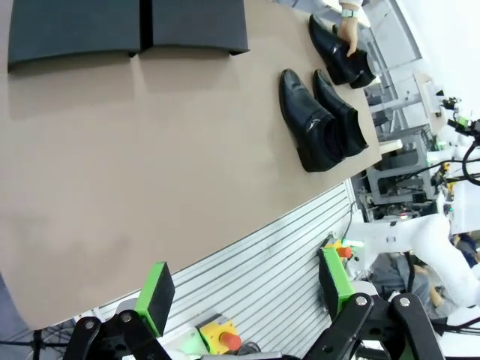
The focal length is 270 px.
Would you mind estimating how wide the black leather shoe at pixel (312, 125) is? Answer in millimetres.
103 millimetres.
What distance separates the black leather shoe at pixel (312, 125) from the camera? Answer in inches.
24.1 inches.
